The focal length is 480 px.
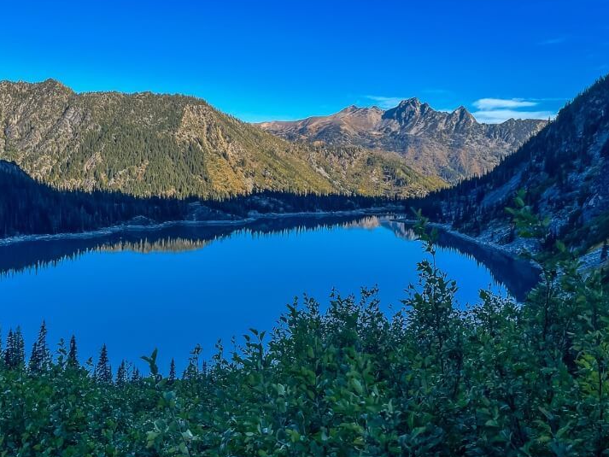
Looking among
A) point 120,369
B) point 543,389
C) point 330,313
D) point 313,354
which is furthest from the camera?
point 120,369

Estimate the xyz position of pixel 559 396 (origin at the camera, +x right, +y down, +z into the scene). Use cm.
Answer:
(280, 187, 550)

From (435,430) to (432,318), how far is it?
2.56m

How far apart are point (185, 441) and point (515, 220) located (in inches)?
193

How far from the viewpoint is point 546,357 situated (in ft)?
22.1

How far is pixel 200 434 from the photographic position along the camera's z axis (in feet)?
24.5

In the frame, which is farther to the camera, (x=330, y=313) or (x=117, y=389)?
(x=117, y=389)

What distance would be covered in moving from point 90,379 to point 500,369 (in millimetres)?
22383

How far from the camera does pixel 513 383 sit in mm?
6292

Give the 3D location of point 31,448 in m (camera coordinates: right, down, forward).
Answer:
(-6.37, 5.13, 10.74)

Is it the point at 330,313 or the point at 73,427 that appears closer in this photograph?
the point at 73,427

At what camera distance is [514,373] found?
6.89 m

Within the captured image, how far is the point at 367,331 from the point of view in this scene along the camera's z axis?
15172 millimetres

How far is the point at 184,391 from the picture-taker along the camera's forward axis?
1629 cm

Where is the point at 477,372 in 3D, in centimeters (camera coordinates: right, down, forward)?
(251, 212, 722)

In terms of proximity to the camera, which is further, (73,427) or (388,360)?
(73,427)

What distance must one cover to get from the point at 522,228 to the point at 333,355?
328 cm

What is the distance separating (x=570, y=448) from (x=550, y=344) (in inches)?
124

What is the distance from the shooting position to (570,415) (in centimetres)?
548

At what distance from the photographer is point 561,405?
232 inches

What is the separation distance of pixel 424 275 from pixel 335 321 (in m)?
8.66

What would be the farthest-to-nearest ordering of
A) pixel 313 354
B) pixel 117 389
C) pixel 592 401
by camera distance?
1. pixel 117 389
2. pixel 313 354
3. pixel 592 401

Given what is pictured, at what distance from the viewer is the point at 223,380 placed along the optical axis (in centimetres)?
1924
